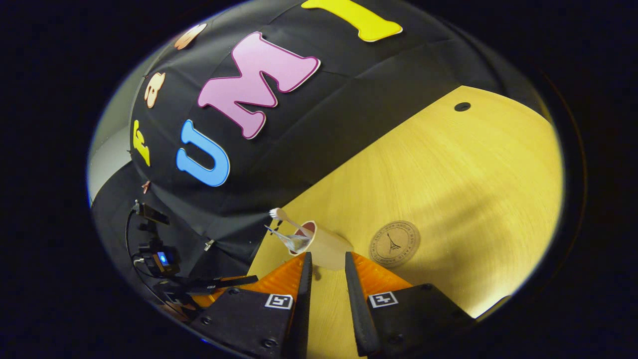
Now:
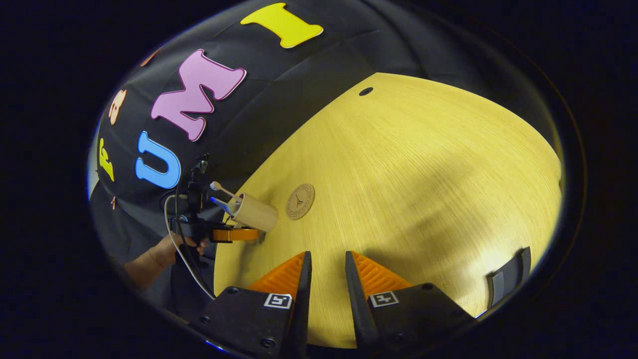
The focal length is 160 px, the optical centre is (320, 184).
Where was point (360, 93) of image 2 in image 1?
[455, 108]
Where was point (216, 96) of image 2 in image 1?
[281, 88]
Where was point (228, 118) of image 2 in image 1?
[295, 116]
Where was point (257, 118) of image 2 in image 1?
[332, 121]
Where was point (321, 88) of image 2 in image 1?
[408, 94]
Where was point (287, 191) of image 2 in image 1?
[370, 221]
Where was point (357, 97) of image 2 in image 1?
[453, 112]
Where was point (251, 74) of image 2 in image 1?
[326, 66]
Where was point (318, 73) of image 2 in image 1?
[404, 76]
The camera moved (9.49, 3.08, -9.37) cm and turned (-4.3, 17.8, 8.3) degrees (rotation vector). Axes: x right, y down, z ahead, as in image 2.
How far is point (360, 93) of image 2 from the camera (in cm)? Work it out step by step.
Same point in image 1: (455, 108)
Lens distortion: too large to triangulate
Depth by eye ≈ 42.9 cm
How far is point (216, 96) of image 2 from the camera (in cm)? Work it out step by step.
Same point in image 1: (281, 88)
Lens distortion: too large to triangulate
Depth by eye ≈ 37.9 cm
